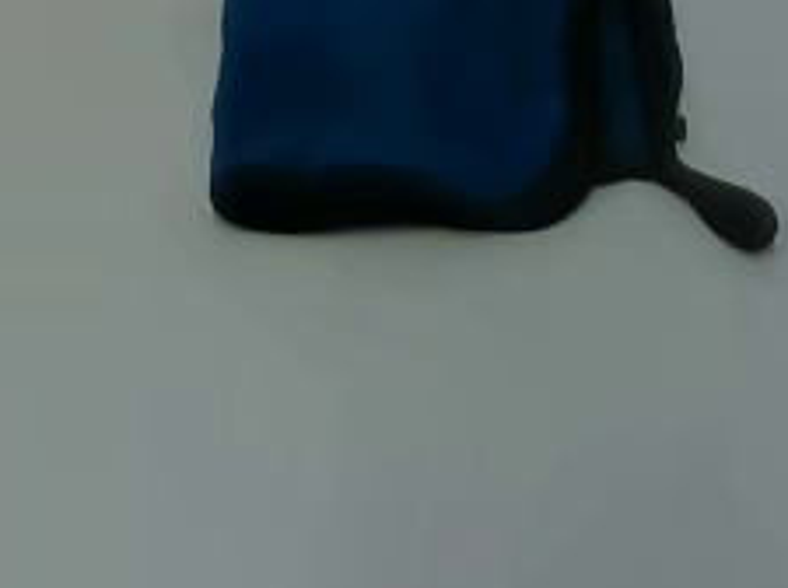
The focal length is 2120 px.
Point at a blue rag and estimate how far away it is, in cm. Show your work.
Position in the image: (425, 68)
Edges: (223, 56), (682, 76)
Span in the image = sqrt((682 - 223)**2 + (76 - 56)**2) = 459 px
Real span ~ 12.5 cm
Distance from the camera = focal length * real span / span in the image = 2120 * 12.5 / 459 = 57.7 cm
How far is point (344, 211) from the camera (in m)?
0.561
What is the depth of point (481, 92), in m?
0.572
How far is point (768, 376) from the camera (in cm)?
53.7
